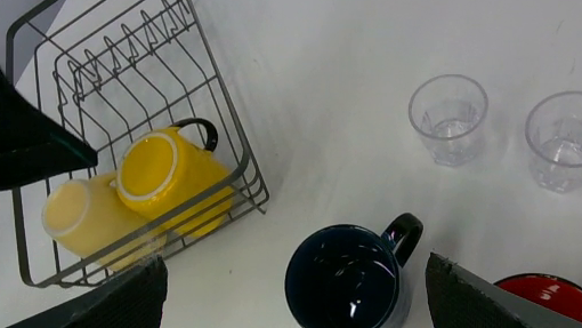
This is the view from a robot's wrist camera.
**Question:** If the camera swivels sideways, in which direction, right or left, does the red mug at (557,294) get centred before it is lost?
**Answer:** right

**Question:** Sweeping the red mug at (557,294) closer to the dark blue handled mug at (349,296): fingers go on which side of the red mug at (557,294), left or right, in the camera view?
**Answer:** right

